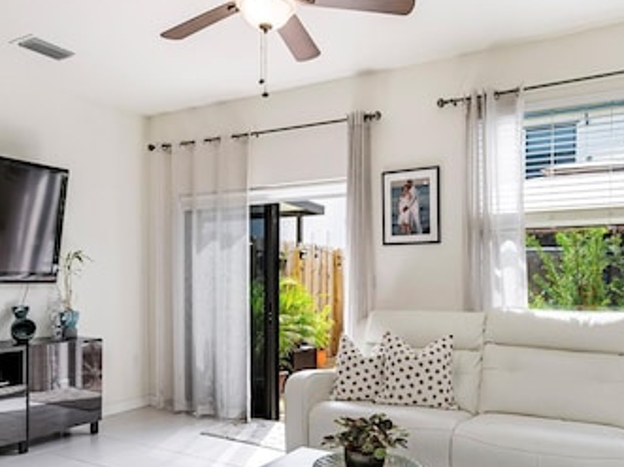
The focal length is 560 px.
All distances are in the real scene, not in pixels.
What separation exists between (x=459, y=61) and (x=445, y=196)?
0.94m

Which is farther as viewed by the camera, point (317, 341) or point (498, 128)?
point (317, 341)

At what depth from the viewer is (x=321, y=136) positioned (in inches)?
179

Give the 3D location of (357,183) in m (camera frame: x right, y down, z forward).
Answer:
(0.35, -0.36, 4.22)

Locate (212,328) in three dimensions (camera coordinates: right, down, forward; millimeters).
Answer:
(-861, 842, 4845)

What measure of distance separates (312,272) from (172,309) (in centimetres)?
185

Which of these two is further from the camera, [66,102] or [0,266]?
[66,102]

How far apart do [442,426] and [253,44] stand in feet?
8.79

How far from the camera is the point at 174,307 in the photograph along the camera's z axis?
510 cm

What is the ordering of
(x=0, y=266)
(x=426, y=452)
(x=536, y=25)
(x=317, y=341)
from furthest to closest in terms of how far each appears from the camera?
(x=317, y=341), (x=0, y=266), (x=536, y=25), (x=426, y=452)

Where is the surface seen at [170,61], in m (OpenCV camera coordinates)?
(-0.99, -1.21, 4.15)

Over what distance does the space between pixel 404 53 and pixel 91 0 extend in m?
1.98

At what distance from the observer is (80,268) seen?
4.85 metres

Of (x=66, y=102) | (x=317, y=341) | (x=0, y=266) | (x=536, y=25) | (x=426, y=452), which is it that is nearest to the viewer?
(x=426, y=452)

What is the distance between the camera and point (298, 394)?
329cm

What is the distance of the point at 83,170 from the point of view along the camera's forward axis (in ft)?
16.2

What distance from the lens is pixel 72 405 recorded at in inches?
165

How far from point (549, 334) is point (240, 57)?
9.04 ft

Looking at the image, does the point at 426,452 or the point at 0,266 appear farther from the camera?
the point at 0,266

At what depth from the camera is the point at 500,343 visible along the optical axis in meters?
3.27

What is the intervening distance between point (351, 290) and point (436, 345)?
1002mm

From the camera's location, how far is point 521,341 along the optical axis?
320cm

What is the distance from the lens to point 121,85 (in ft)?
15.3
